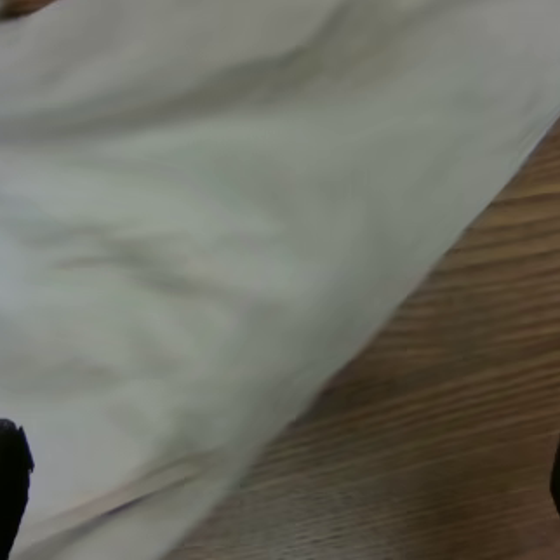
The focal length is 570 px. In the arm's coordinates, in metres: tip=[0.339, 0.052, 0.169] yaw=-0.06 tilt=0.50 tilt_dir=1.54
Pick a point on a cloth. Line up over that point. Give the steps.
Cloth: pixel (105, 204)
Going straight down, the gripper lands at: (297, 344)
Gap right in the image: about -0.097 m
Gap up in the image: about 0.068 m
Image right, in the arm's axes = (cos(yaw), sin(yaw)) = (cos(-0.06), sin(-0.06)) = (0.998, -0.060)
Image up, in the arm's axes = (-sin(yaw), cos(yaw)) = (0.060, 0.998)
Move = gap right * image right + gap up * image up = -0.097 * (0.998, -0.060) + 0.068 * (0.060, 0.998) = (-0.093, 0.074) m
Goal = tip + move = (0.339, 0.052) + (-0.093, 0.074) = (0.246, 0.126) m
Distance to move = sqrt((-0.093)^2 + 0.074^2) = 0.119 m
Lined up already (within 0.02 m)? 0.119 >= 0.02, so no
